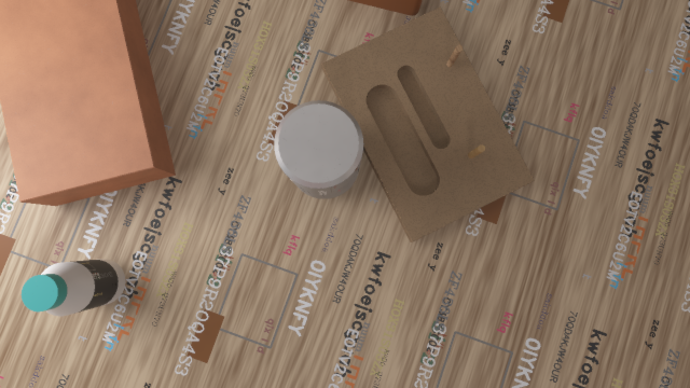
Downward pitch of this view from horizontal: 84 deg
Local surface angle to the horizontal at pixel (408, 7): 90 deg
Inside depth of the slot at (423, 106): 0.012 m
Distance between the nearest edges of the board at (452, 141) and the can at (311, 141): 0.007 m
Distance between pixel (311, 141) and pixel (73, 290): 0.242 m
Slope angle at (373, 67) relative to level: 0 deg
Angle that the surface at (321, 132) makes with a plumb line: 90 deg
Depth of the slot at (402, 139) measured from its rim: 0.012 m
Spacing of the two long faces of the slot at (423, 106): 0.019 m
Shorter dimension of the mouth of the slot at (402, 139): 0.034 m
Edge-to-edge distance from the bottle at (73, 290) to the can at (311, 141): 0.199 m
